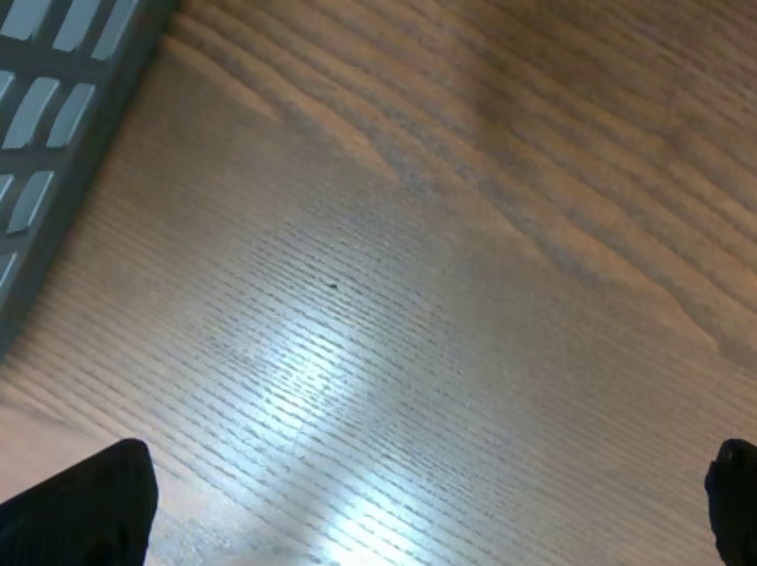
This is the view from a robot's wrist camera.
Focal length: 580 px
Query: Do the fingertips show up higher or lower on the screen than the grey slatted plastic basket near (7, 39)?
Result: Lower
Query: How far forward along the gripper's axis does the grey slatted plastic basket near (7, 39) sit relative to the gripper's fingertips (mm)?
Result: Approx. 95 millimetres
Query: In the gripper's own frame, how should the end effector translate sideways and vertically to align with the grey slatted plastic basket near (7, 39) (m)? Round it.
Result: Left 0.11 metres / up 0.06 metres
